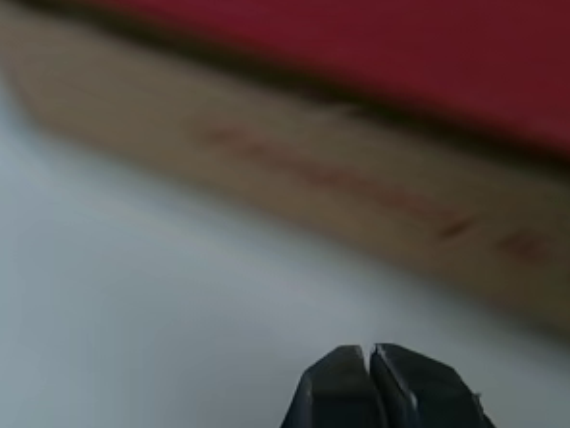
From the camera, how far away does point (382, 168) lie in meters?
0.107

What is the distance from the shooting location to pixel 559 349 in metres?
0.120

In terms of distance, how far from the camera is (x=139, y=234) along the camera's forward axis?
14.0 cm

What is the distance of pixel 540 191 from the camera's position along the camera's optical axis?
9.3 centimetres

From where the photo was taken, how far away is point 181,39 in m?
0.105

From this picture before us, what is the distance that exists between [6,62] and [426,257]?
82 millimetres

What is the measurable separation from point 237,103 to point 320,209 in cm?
2.4

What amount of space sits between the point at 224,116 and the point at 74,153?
0.048m

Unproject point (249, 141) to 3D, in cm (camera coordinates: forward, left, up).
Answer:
(11.9, 0.5, 1.1)

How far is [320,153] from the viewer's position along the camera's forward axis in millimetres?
111

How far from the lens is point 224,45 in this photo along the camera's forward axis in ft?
0.333

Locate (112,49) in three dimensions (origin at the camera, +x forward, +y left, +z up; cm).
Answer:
(11.7, 2.6, 2.4)

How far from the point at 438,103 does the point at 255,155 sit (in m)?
0.040

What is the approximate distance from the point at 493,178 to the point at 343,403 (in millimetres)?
38

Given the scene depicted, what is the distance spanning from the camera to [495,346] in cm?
12.1

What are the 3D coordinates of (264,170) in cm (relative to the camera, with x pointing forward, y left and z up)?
(12.5, 0.3, 0.7)

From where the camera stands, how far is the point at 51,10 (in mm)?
116

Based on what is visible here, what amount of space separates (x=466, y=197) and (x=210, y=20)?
0.041 m
